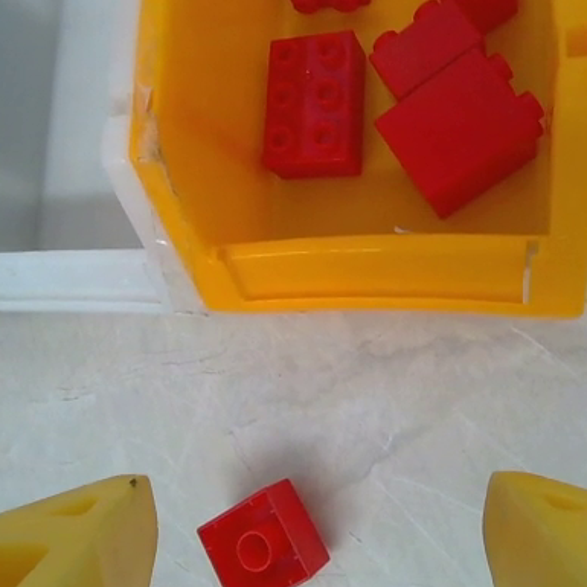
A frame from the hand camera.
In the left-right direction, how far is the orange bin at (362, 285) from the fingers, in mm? I'd say 15 millimetres right.
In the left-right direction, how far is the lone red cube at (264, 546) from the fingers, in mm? I'd say 17 millimetres left.
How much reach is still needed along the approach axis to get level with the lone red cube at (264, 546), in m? Roughly 0.071 metres ahead of the tips.
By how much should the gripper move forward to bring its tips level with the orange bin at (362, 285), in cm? Estimated 9.8 centimetres.
